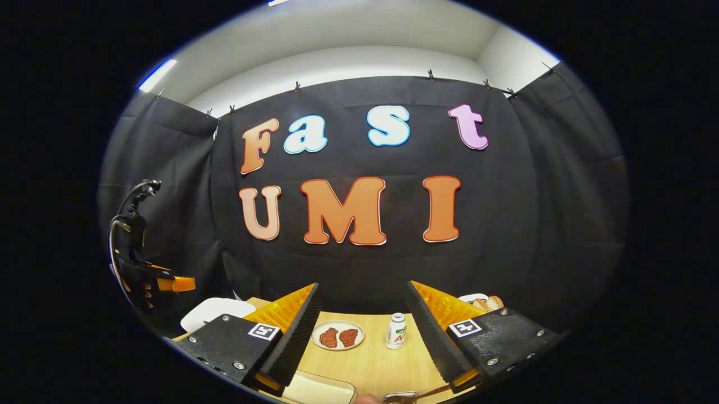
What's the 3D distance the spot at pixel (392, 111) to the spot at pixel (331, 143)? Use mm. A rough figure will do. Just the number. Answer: 327
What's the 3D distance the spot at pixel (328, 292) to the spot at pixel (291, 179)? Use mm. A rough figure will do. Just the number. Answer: 624
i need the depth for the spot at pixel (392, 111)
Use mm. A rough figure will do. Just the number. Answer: 711
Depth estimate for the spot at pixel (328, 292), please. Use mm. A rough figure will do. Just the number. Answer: 754
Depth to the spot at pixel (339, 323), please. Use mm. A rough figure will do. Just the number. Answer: 575
